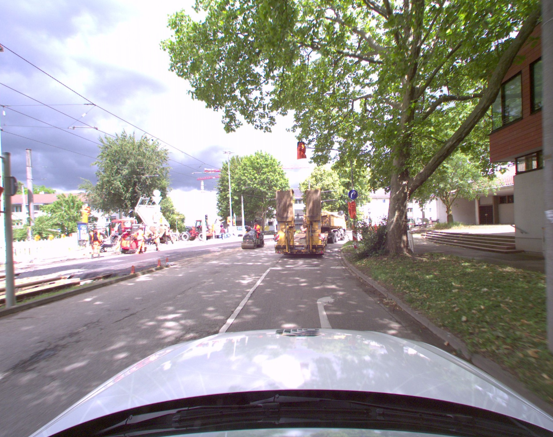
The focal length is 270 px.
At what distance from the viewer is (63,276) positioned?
392 inches

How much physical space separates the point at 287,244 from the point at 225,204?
38.7 metres

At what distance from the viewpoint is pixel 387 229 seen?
33.3 ft

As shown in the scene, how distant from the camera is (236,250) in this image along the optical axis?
1869 cm

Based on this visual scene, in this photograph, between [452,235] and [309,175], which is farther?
[309,175]

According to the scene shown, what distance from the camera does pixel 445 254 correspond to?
36.3 feet

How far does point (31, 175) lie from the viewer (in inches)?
950

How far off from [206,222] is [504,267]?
27.5m

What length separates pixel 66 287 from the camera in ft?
27.0

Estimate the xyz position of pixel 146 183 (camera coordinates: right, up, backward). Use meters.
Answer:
(-25.06, 6.60, -54.17)

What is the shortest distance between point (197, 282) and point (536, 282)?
27.0 ft

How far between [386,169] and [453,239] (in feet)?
28.3

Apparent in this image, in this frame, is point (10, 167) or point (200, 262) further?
point (200, 262)

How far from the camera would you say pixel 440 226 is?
83.7 feet

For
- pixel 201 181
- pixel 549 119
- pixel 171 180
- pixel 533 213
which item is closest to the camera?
pixel 549 119

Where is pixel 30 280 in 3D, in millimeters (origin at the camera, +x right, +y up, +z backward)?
(-8723, -2212, -10079)

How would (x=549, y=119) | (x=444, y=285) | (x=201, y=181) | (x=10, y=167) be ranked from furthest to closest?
(x=201, y=181) → (x=10, y=167) → (x=444, y=285) → (x=549, y=119)

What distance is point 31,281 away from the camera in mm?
9820

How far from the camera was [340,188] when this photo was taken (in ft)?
185

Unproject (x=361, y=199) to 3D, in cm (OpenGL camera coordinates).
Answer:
(2033, 439, -6257)

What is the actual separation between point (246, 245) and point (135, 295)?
13.4 m

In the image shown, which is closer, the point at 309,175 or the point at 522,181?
the point at 522,181

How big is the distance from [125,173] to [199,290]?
4612 centimetres
